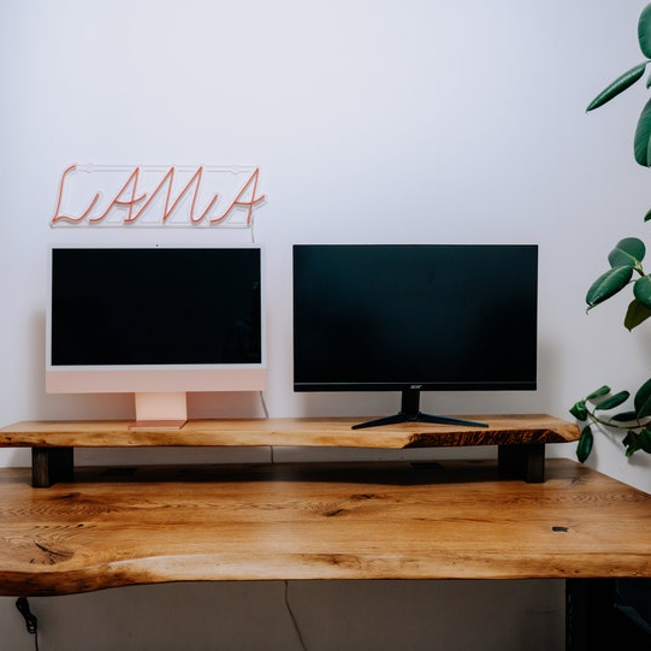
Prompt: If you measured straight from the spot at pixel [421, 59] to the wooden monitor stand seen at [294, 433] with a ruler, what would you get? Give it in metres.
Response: 1.11

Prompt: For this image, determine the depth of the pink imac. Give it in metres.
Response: 1.58

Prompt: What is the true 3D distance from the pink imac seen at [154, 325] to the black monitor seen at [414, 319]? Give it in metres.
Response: 0.66

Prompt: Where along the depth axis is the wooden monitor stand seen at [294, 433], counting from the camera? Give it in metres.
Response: 1.46

